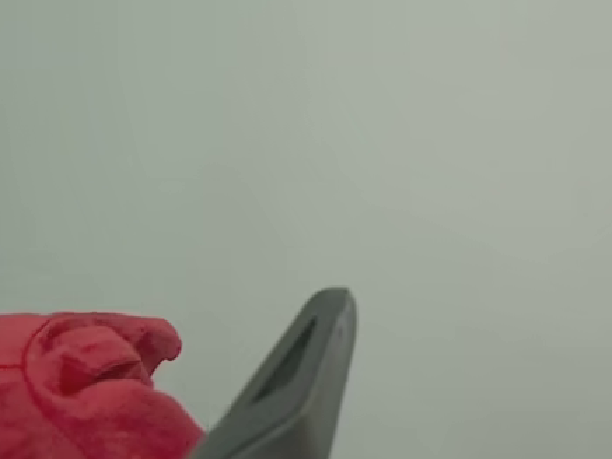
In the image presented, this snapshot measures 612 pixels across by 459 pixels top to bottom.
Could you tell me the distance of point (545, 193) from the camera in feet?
2.02

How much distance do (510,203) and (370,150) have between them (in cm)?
14.4

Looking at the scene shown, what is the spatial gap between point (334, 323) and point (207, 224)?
2.183ft

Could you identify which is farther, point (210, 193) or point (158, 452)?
point (210, 193)

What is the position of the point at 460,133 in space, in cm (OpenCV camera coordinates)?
(14.0, -9.1, 63.6)

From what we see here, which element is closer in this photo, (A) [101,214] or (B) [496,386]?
(B) [496,386]

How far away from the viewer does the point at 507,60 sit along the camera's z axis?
60.2 centimetres

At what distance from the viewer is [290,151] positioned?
2.313ft

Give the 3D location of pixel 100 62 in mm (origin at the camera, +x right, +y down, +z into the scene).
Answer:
(-194, -163, 757)

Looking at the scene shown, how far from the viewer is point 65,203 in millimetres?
816

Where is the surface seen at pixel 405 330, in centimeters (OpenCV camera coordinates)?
(9.9, 10.4, 70.5)

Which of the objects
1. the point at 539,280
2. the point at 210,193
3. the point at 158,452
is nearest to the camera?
the point at 158,452

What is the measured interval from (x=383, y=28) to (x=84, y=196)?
0.37 metres

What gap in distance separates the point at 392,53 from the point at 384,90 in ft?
0.11

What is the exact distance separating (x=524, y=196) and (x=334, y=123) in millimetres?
195

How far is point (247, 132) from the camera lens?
28.21 inches

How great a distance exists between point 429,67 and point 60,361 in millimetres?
473

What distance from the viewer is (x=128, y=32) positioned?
0.74 metres

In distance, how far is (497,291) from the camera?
658mm

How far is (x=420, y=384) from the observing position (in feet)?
2.34

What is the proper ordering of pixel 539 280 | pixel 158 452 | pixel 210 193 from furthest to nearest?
pixel 210 193 > pixel 539 280 > pixel 158 452

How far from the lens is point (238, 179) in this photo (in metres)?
0.73

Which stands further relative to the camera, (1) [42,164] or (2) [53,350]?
(1) [42,164]
